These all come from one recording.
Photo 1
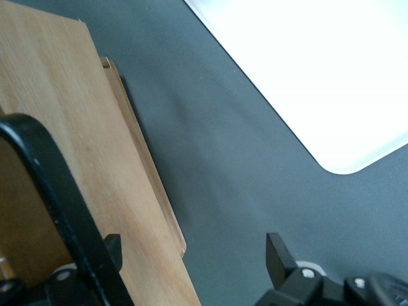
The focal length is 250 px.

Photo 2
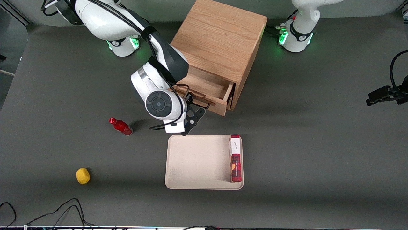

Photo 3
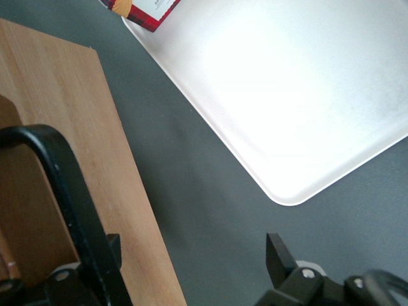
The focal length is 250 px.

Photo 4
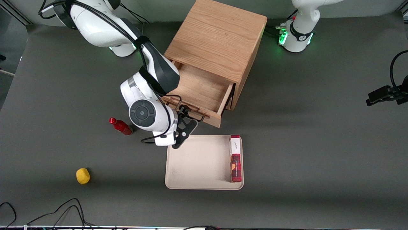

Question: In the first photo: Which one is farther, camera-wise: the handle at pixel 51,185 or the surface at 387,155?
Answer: The surface at 387,155.

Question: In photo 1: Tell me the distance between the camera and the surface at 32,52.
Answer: 0.147 meters.

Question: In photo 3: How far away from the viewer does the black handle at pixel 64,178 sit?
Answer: 0.095 meters.

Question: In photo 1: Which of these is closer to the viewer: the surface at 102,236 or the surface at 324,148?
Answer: The surface at 102,236.

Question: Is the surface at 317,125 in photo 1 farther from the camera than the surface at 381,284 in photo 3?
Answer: Yep.

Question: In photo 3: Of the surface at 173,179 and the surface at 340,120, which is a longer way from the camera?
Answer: The surface at 173,179.

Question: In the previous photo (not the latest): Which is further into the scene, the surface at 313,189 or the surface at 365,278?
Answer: The surface at 313,189.

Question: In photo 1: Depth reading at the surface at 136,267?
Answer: 0.175 meters.

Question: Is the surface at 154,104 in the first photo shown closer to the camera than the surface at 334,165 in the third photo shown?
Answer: Nope.

